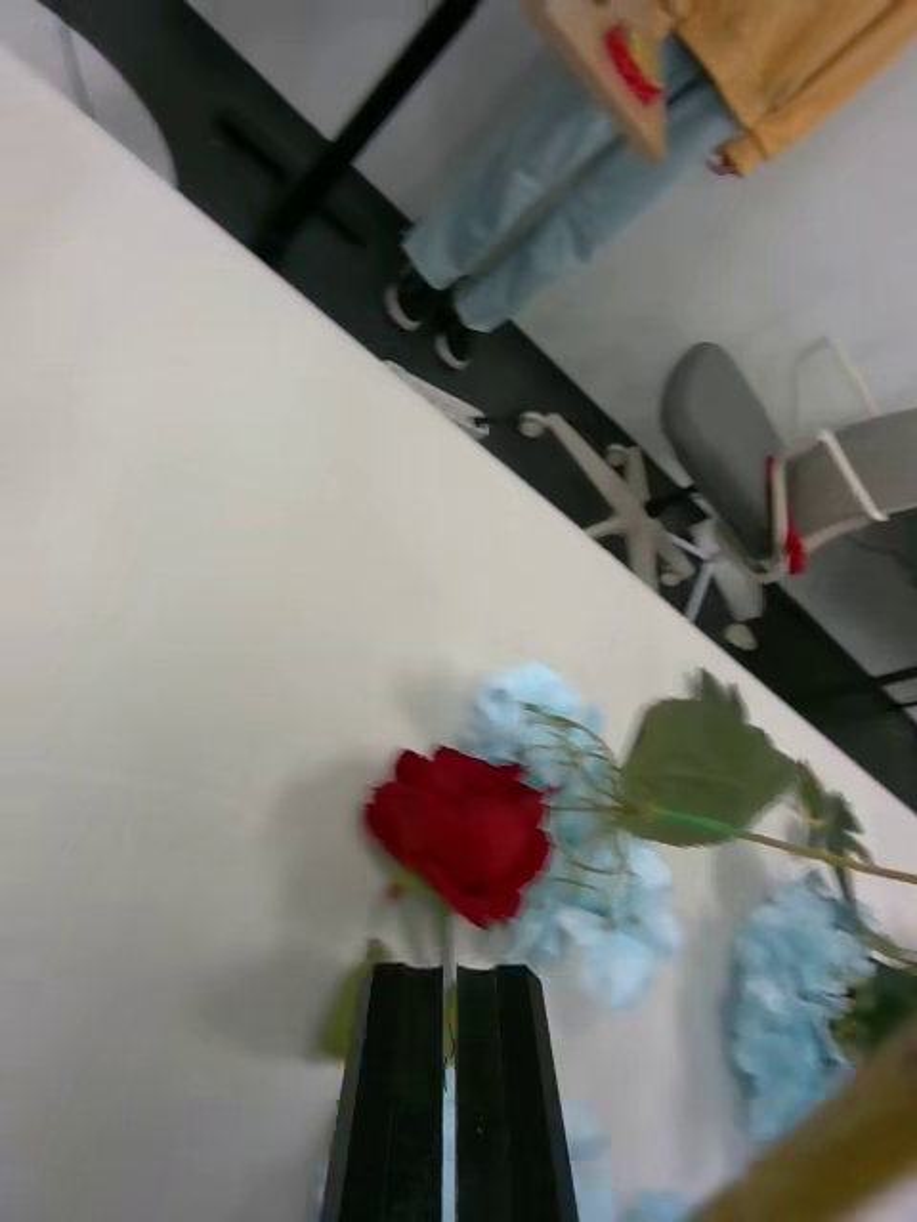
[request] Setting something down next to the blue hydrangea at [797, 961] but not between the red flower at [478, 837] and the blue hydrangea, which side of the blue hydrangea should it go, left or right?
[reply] right
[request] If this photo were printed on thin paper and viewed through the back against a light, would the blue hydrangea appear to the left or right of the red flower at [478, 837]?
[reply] left
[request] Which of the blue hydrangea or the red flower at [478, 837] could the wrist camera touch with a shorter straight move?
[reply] the red flower
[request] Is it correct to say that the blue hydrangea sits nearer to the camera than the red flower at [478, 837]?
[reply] no
